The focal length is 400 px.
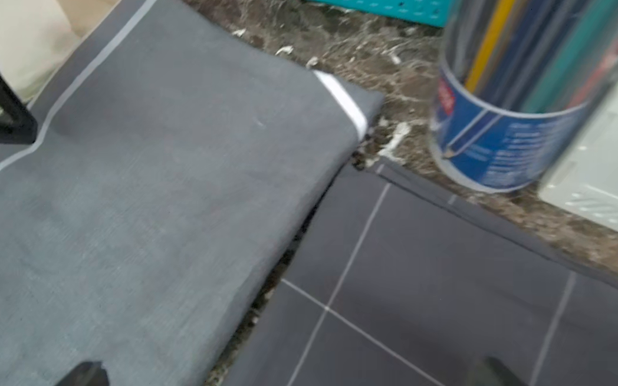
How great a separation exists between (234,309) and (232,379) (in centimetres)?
3.1

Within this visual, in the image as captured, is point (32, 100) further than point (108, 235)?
Yes

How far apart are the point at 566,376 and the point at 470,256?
57 millimetres

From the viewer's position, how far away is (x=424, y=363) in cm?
19.3

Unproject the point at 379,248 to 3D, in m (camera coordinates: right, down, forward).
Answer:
(0.036, 0.026, 0.211)

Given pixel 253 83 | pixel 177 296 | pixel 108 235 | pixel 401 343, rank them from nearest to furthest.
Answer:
pixel 401 343 < pixel 177 296 < pixel 108 235 < pixel 253 83

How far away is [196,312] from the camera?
0.210 metres

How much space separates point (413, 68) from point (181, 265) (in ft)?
0.634

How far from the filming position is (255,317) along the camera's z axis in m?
0.220

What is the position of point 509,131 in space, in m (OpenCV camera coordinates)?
(0.086, -0.026, 0.177)

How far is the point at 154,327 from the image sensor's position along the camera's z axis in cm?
21.2

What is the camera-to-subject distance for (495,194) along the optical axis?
23.4 centimetres

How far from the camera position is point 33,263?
236mm

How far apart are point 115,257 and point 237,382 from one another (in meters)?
0.101

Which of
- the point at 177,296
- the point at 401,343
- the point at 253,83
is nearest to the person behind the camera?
the point at 401,343

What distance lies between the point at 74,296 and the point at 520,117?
9.67 inches

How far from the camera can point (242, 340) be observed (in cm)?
21.7

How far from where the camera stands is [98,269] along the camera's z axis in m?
0.232

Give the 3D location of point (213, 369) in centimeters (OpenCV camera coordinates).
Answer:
(-5.1, 8.6, 21.3)

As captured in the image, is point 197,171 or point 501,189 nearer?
point 501,189

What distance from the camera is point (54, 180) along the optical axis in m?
0.256

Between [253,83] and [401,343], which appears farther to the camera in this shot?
[253,83]

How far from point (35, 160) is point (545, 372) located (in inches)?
12.38
